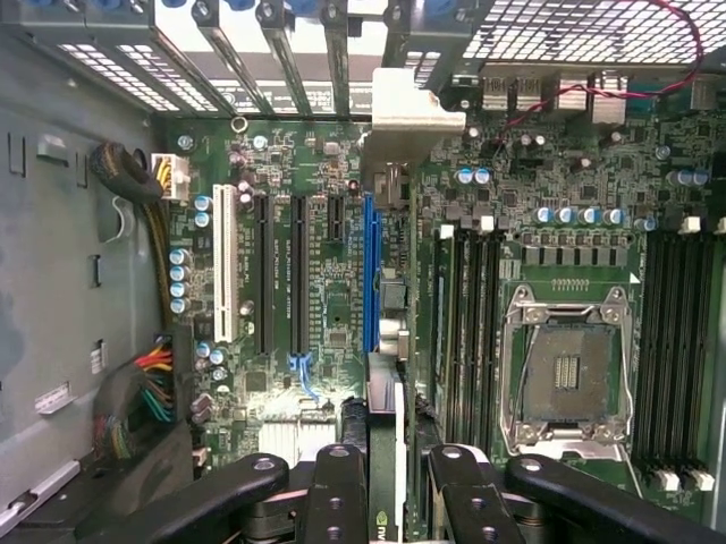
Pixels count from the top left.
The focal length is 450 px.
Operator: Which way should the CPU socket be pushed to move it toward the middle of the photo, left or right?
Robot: Left
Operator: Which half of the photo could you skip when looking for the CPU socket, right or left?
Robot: Left
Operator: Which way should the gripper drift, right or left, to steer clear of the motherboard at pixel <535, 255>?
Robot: Left
